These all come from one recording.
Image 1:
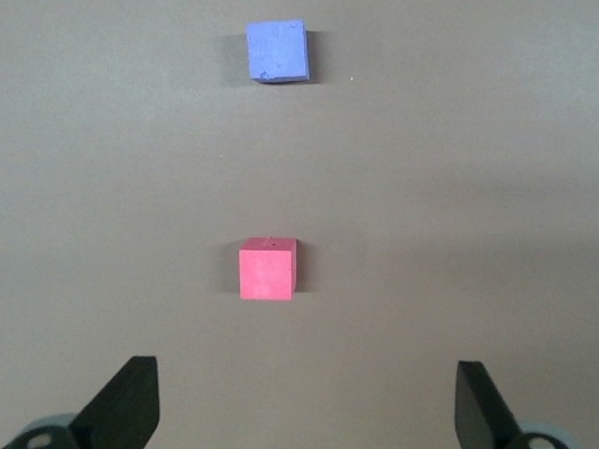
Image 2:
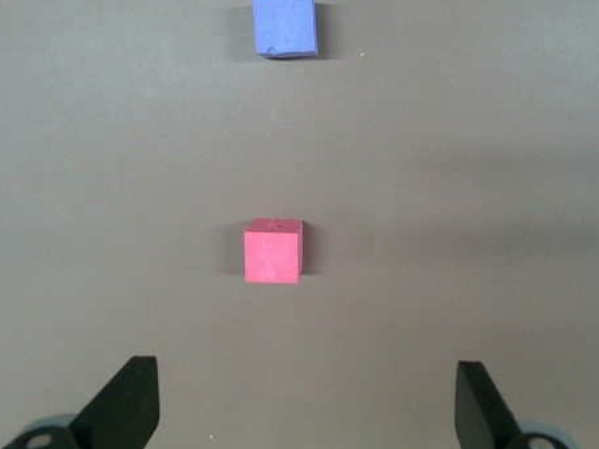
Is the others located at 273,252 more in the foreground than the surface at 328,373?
yes
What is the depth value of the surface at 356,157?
0.592 m
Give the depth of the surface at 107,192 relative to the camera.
0.630 m
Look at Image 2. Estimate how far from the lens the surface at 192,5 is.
0.566 m
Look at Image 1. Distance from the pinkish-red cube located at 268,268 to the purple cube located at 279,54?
0.238 m
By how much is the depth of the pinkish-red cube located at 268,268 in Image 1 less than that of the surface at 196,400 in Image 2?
0.105 m
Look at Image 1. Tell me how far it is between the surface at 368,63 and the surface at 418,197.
0.173 m
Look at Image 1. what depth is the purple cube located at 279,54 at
0.536 m
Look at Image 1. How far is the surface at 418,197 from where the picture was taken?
0.613 m
